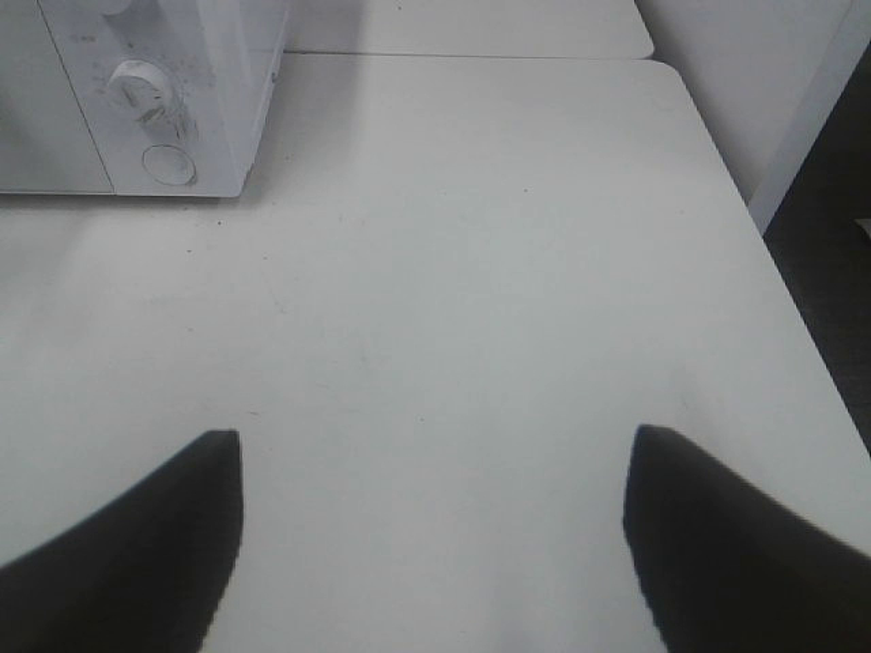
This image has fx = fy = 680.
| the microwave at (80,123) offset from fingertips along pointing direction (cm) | 38 |
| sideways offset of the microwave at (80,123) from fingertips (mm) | left by 232 |
